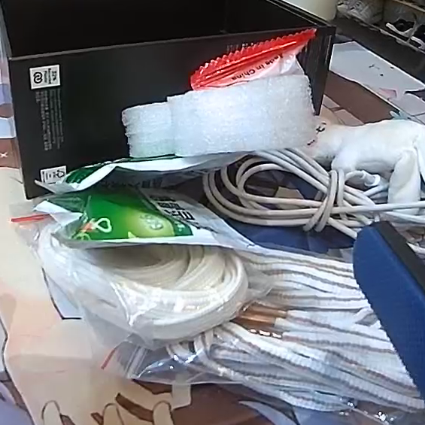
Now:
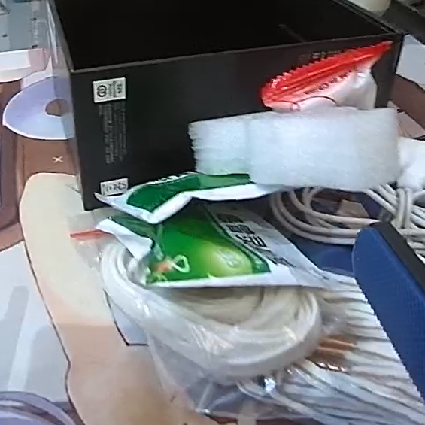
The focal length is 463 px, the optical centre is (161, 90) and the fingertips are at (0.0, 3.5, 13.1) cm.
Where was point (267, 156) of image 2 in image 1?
[189, 129]
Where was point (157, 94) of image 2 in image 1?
[92, 82]
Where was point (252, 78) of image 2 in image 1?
[182, 67]
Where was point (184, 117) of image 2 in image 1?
[118, 105]
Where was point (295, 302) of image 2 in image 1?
[220, 266]
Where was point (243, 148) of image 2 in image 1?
[170, 128]
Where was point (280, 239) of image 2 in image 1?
[212, 216]
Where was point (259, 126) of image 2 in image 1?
[181, 102]
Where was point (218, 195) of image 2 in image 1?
[142, 167]
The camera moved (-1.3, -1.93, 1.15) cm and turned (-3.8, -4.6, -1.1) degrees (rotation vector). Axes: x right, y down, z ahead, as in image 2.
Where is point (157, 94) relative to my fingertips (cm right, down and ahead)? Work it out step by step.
In image 1: (92, 82)
Lens distortion: small
Corrected for the turn = (92, 82) rotated by (3.8, 4.6, 1.1) degrees = (130, 50)
Parallax in y = 50 − 94 = -44 px
Pixels from centre = 50 − 90 = -40 px
Depth = (focal length × move down − pixels from centre × move ahead) / parallax = (463 × (-1.93) − (-40) × 1.15) / (-44) = (-893.59 − (-46)) / (-44) = -847.59 / (-44) = 19.3 cm
Right of the camera = (x − centre x) × depth / focal length = (157 − 161) × 19.3 / 463 = -0.2 cm
Down from the camera = (y − centre y) × depth / focal length = (94 − 90) × 19.3 / 463 = 0.2 cm
Offset = (right, down, depth) − fingertips = (-0.2, 0.2, 19.3) − (0.0, 3.5, 13.1) = (-0.2, -3.3, 6.2) cm
Between the fingers? no
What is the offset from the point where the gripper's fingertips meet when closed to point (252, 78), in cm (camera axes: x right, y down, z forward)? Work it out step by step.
In image 1: (182, 67)
Lens distortion: small
Corrected for the turn = (182, 67) rotated by (3.8, 4.6, 1.1) degrees = (220, 37)
Parallax in y = 37 − 78 = -41 px
Pixels from centre = 37 − 90 = -53 px
Depth = (focal length × move down − pixels from centre × move ahead) / parallax = (463 × (-1.93) − (-53) × 1.15) / (-41) = (-893.59 − (-60.95)) / (-41) = -832.64 / (-41) = 20.3 cm
Right of the camera = (x − centre x) × depth / focal length = (252 − 161) × 20.3 / 463 = 4.0 cm
Down from the camera = (y − centre y) × depth / focal length = (78 − 90) × 20.3 / 463 = -0.5 cm
Offset = (right, down, depth) − fingertips = (4.0, -0.5, 20.3) − (0.0, 3.5, 13.1) = (4.0, -4.0, 7.2) cm
Between the fingers? no
